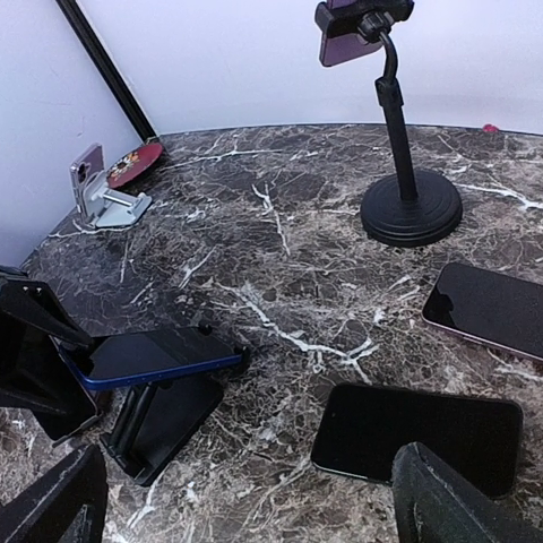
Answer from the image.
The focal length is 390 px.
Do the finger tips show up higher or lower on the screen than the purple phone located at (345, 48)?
Lower

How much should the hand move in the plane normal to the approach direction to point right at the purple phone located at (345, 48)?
0.087m right / 0.140m up

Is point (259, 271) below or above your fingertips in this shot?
Above

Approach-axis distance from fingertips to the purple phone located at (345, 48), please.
Approx. 0.300m

